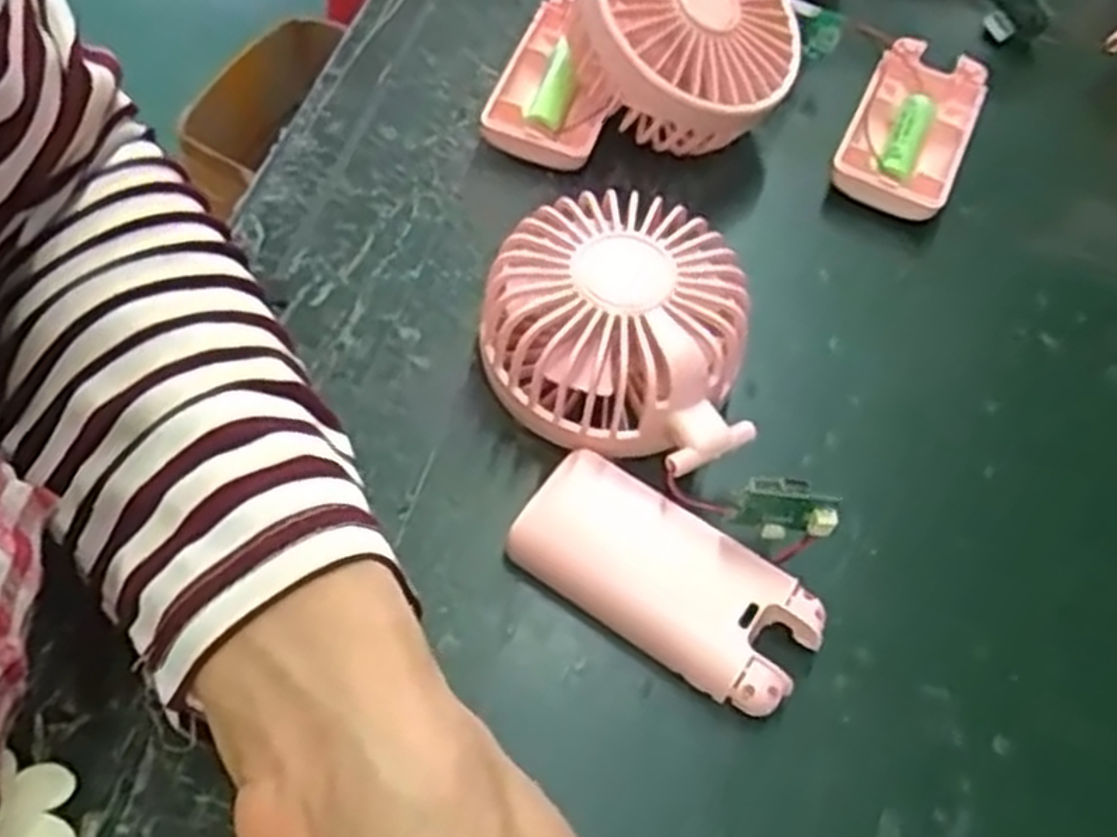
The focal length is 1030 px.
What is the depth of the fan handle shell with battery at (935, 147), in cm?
43.0
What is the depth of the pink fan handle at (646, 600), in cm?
31.7
